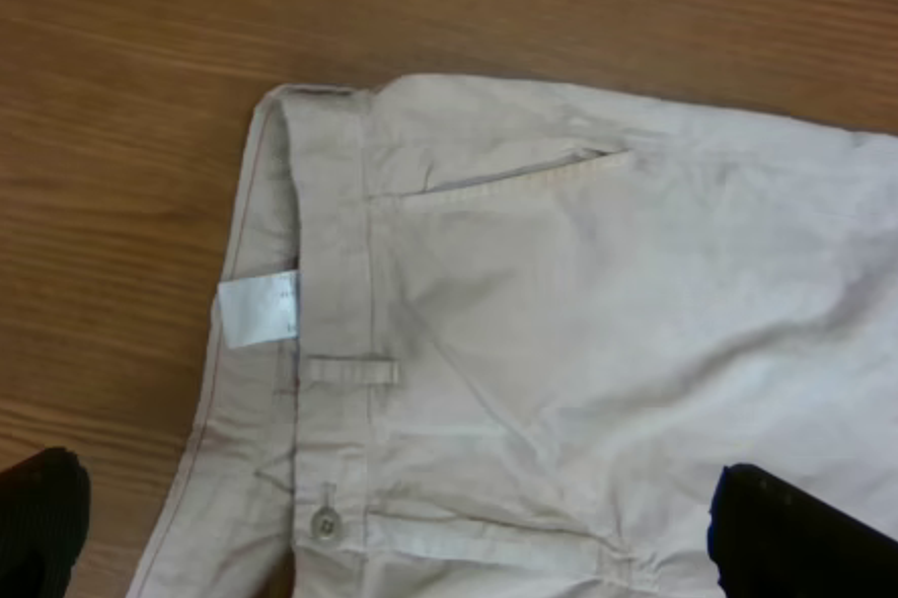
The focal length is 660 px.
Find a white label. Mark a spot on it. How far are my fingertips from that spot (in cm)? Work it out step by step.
Where the fingertips would meet: pixel (397, 488), depth ≈ 9.5 cm
White label: pixel (260, 301), depth ≈ 37.3 cm
Ahead = object depth - fingertip depth = 37.3 - 9.5 = 27.8 cm
Right of the fingertips ≈ -8.0 cm
Down from the fingertips ≈ -0.8 cm
Straight-line distance = √(ahead² + right² + down²) = √(27.8² + (-8.0)² + (-0.8)²) = 28.9 cm
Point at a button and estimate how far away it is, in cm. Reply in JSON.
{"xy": [327, 524], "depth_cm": 37.2}
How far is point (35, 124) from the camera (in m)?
0.365
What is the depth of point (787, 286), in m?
0.406
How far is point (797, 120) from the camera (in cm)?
41.0
